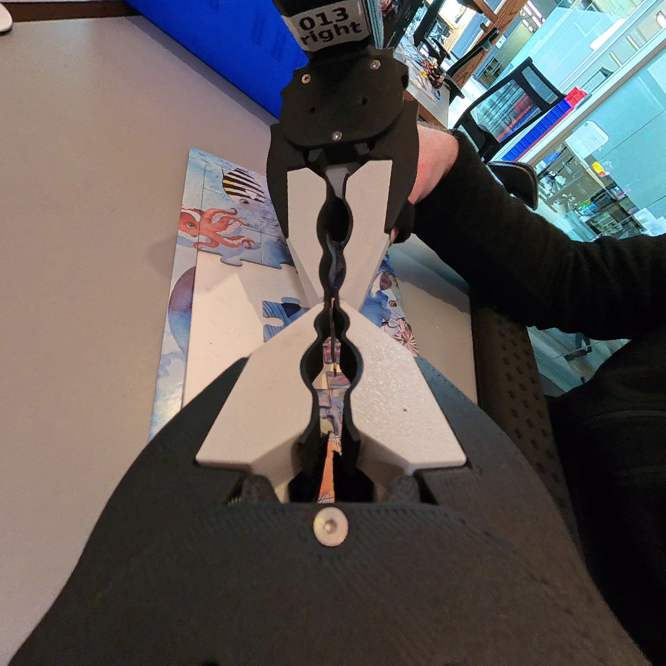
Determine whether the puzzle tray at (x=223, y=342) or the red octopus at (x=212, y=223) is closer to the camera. The puzzle tray
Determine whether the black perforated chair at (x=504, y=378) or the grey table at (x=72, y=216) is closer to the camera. The grey table
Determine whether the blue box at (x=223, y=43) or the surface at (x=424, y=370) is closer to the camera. The surface at (x=424, y=370)
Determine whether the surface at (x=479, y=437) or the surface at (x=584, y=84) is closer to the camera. The surface at (x=479, y=437)
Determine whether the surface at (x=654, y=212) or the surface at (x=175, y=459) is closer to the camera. The surface at (x=175, y=459)
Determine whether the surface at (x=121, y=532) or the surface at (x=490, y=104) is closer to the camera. The surface at (x=121, y=532)
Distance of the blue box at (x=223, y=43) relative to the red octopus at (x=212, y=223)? 24.1cm
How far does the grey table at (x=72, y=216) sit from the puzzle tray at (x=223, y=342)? 11.7cm
